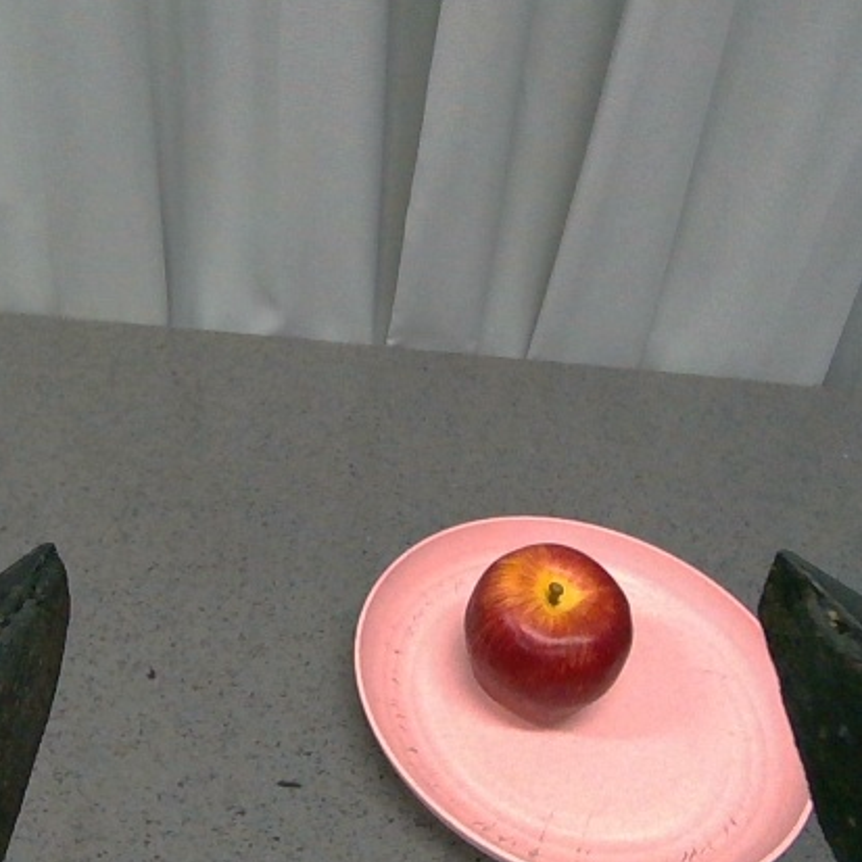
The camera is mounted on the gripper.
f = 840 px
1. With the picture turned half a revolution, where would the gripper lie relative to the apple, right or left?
Right
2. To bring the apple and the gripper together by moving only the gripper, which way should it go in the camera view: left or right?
Right
